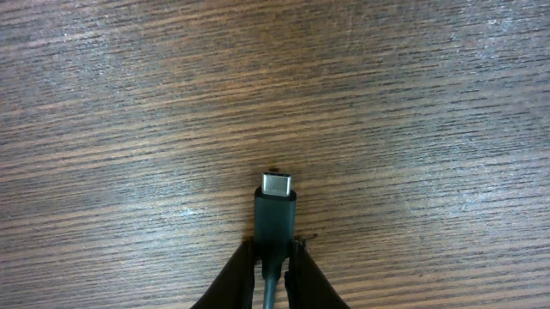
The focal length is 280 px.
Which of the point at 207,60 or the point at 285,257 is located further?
the point at 285,257

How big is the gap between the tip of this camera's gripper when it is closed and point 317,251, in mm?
16

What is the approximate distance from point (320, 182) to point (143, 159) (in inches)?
2.06

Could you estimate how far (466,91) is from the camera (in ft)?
0.239

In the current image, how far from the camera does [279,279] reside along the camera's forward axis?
0.100 meters

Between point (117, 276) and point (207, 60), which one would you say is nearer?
point (207, 60)

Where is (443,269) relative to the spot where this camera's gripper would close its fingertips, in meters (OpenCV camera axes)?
(0.062, 0.007, 0.006)

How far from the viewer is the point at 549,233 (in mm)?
94

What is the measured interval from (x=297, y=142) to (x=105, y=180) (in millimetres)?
58

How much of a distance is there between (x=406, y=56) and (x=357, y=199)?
4.3 cm

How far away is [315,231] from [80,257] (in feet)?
0.266

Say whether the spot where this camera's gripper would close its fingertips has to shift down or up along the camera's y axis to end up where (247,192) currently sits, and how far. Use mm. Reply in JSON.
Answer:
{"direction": "up", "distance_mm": 23}

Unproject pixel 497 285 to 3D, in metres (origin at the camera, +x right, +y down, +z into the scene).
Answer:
(0.085, 0.050, 0.104)

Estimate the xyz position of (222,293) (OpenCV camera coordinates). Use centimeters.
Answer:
(-1.1, 3.1, 6.1)

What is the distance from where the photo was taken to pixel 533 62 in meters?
0.070

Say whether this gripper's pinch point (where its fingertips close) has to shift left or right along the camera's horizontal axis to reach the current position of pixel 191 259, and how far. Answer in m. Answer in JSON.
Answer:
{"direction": "left", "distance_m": 0.028}

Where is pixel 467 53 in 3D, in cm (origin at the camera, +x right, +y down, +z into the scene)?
(4.9, -2.5, 6.9)

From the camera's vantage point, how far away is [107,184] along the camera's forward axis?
0.272ft

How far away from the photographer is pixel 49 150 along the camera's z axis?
7.8cm

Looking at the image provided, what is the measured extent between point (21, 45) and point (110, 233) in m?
0.058

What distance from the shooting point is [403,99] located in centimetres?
7.3

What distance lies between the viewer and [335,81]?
71 millimetres

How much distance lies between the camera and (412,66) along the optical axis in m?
0.070

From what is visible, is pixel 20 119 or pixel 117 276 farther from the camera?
pixel 117 276

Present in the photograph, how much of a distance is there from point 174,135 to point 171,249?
1.65 inches
